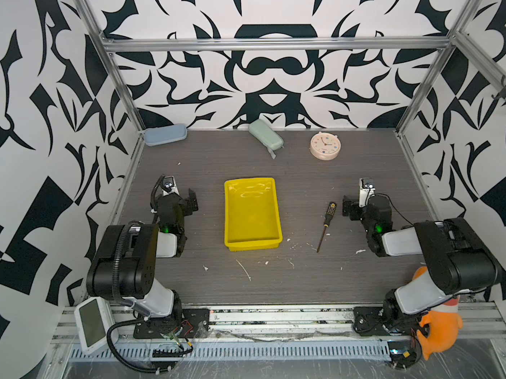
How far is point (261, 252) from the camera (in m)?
0.89
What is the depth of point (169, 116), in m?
1.23
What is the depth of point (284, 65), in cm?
103.9
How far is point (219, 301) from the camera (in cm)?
79.4
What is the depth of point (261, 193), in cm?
104.6
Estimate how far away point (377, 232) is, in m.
0.76
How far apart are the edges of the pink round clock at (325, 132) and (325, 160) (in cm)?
13.4
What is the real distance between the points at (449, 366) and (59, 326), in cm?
103.9
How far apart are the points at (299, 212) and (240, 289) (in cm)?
32.3
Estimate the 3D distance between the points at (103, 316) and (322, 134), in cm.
97.7
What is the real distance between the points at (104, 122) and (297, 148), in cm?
75.7
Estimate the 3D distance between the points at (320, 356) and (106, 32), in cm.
119.0
